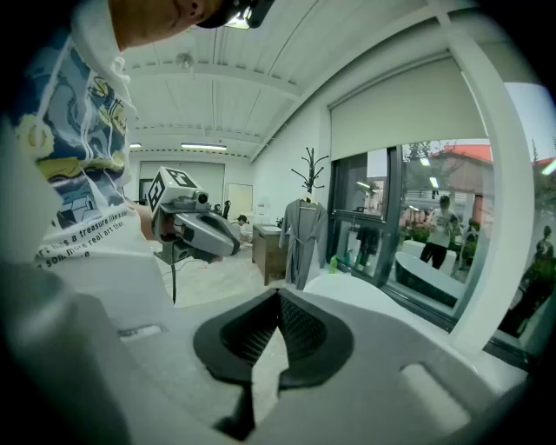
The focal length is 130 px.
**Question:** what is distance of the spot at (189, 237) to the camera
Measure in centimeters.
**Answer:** 16.4 cm

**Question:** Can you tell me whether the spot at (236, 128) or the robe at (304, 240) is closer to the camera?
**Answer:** The robe at (304, 240)

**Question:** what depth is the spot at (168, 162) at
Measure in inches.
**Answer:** 150.1 in

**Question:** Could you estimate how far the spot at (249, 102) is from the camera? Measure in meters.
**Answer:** 1.844 m

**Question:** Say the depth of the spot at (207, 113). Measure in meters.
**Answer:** 2.060 m

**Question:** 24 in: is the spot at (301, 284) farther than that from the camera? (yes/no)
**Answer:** Yes

